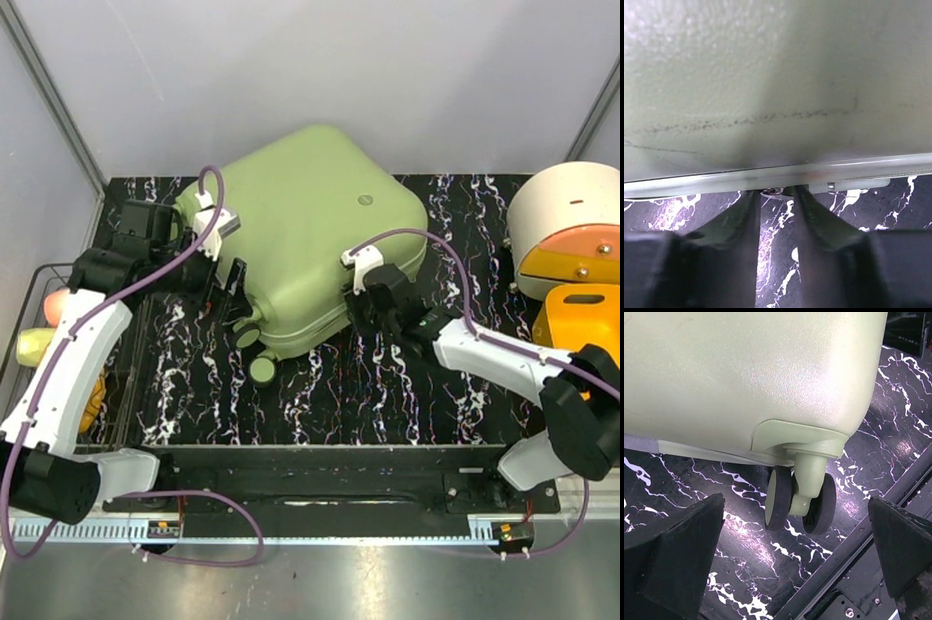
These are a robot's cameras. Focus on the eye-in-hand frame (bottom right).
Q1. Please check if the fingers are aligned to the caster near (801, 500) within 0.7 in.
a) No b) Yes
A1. a

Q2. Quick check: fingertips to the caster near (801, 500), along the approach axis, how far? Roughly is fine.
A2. 1 in

